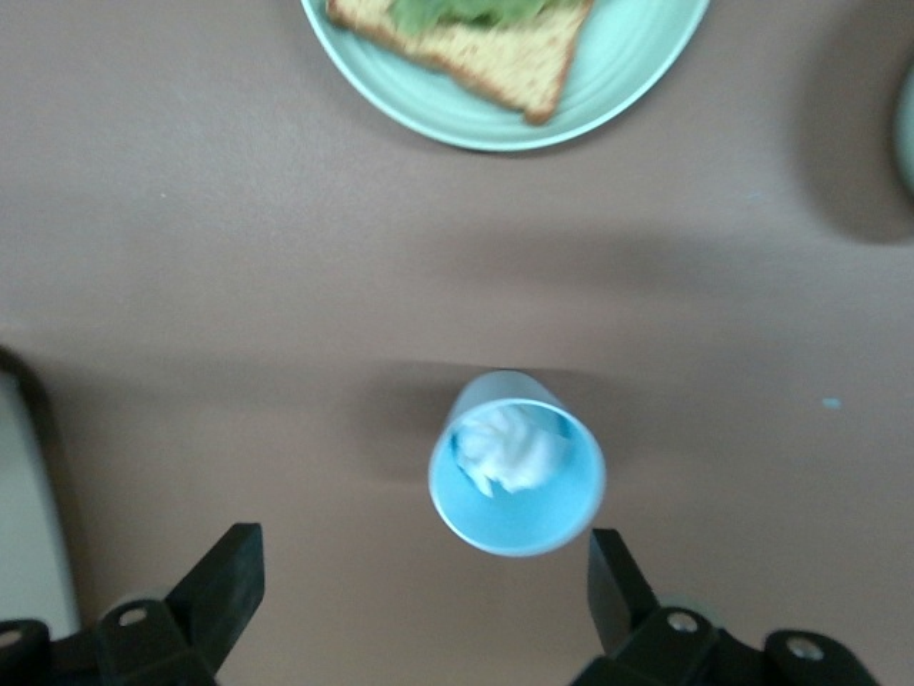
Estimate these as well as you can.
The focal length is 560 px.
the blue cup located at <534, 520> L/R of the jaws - Right.
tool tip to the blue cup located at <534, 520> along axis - 0.106m.
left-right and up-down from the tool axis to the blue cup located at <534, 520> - Right 0.046m, down 0.032m.
